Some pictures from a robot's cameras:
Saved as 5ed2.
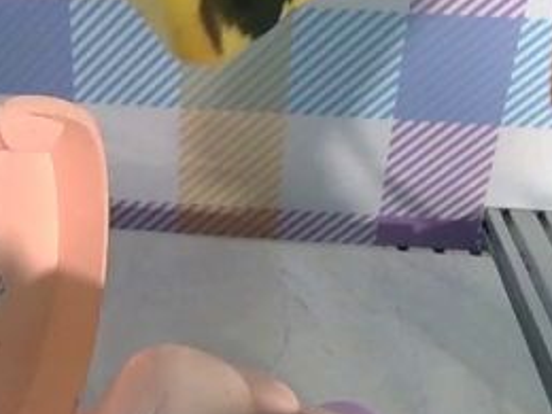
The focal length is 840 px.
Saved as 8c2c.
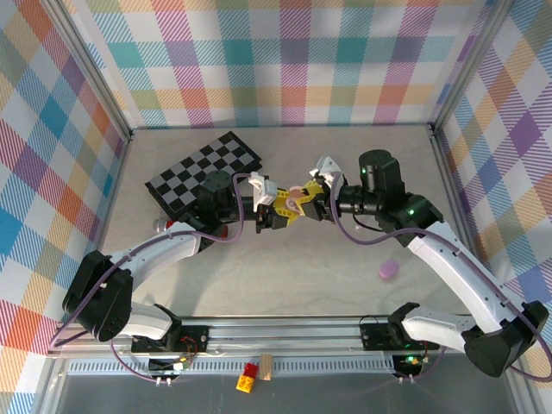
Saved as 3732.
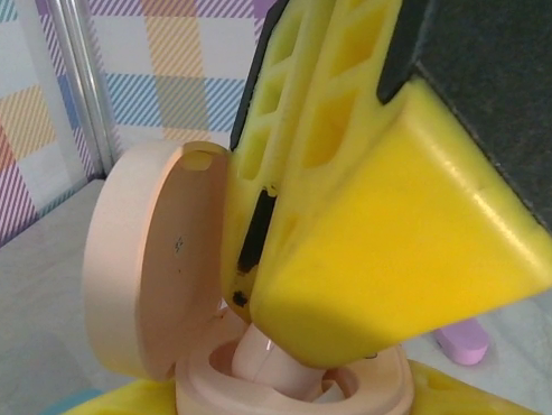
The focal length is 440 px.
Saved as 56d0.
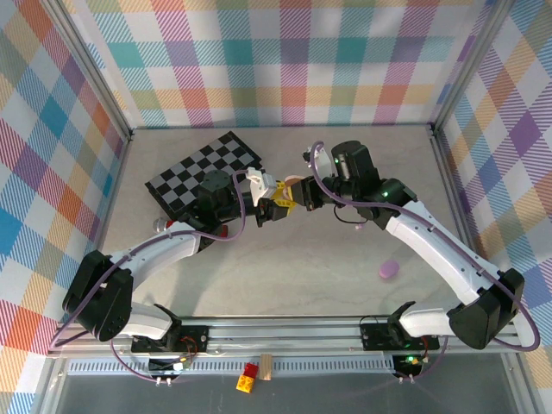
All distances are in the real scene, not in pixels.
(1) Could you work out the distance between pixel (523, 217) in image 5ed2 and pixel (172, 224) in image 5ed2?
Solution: 30.2 centimetres
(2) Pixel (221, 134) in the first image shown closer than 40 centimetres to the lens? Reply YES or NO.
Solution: NO
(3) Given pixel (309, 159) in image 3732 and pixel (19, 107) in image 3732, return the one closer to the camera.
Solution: pixel (309, 159) in image 3732
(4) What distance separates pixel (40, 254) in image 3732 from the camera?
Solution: 58.3 centimetres
